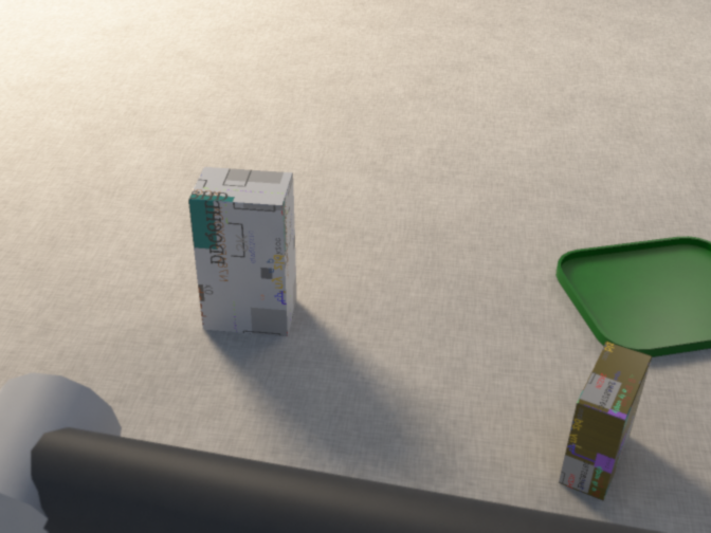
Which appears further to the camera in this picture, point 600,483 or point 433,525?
point 600,483

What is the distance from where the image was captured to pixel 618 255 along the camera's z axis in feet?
3.43

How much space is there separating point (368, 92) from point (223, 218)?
1.967 ft

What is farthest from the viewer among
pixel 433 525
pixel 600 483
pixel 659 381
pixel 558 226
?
pixel 558 226

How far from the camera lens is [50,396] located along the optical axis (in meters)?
0.36

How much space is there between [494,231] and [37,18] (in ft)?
3.23

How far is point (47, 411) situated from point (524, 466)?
527 mm

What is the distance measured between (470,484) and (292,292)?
0.919 ft

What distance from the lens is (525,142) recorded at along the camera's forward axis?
1.27 meters

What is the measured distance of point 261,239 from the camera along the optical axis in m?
0.86

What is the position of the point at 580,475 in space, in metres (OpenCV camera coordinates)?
(0.189, 0.176, 0.762)

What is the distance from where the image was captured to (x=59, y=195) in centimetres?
113.8

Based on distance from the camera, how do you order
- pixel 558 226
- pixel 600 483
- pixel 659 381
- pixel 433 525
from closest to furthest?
pixel 433 525, pixel 600 483, pixel 659 381, pixel 558 226

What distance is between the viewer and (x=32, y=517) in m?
0.33

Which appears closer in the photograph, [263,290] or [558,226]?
[263,290]

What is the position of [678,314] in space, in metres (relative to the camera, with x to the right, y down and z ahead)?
(0.342, 0.051, 0.962)

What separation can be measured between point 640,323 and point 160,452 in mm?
728

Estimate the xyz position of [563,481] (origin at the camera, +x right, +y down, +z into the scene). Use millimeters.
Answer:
(178, 184, 775)

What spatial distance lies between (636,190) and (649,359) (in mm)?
453

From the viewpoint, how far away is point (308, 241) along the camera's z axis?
41.91 inches

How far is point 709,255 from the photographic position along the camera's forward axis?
1049mm

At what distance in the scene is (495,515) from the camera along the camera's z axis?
0.830 ft
